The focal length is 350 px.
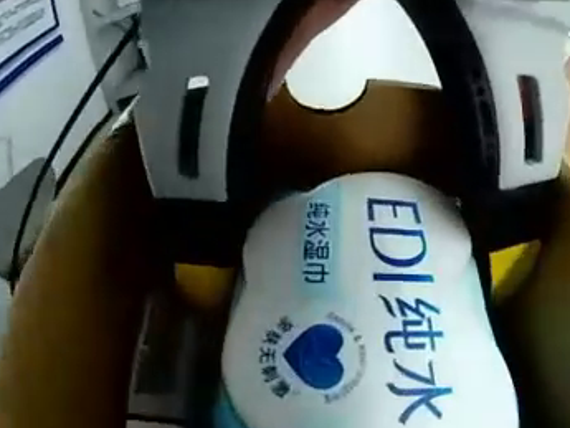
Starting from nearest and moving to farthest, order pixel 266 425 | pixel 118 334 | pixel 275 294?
1. pixel 266 425
2. pixel 275 294
3. pixel 118 334

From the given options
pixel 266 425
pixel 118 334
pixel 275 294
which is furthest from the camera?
pixel 118 334

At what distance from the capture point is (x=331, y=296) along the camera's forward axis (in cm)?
8.6

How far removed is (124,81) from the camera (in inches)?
84.46

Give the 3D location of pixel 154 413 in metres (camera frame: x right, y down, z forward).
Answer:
(-0.049, 0.063, 0.099)

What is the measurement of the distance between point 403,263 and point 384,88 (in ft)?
0.21

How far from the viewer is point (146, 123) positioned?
8.4 cm

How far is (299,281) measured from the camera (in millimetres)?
91

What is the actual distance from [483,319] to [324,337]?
0.05 meters

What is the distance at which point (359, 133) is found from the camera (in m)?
0.13

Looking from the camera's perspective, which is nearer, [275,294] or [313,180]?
[275,294]

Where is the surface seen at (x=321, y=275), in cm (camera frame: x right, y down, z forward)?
(1.0, 1.6, 9.2)

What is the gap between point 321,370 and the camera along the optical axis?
7.2 cm

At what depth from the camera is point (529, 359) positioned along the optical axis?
0.280 ft

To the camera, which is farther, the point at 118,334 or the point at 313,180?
the point at 313,180

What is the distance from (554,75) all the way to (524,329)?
0.08 metres

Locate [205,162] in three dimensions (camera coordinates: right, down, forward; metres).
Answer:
(-0.021, -0.014, 0.089)

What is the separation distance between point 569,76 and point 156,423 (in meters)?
0.20

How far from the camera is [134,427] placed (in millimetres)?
96

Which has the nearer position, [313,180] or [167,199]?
[167,199]

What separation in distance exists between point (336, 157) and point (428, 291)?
2.76 inches

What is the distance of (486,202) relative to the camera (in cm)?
9.0

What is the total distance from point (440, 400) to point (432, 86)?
106 mm
